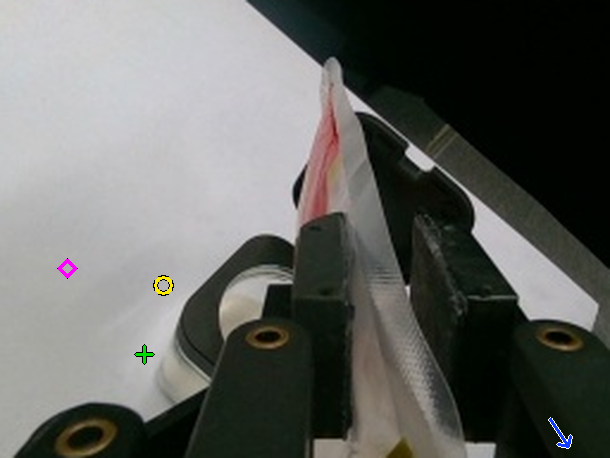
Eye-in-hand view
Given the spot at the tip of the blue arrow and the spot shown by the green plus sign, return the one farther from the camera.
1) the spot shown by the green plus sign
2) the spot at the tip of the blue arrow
1)

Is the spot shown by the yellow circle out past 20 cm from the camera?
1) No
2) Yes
2)

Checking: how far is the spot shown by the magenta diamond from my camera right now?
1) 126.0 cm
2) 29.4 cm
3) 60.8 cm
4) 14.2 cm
2)

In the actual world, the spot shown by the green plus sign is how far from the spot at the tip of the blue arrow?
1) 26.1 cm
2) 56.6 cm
1)

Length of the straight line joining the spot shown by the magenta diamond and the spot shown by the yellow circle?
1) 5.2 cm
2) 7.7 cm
1)

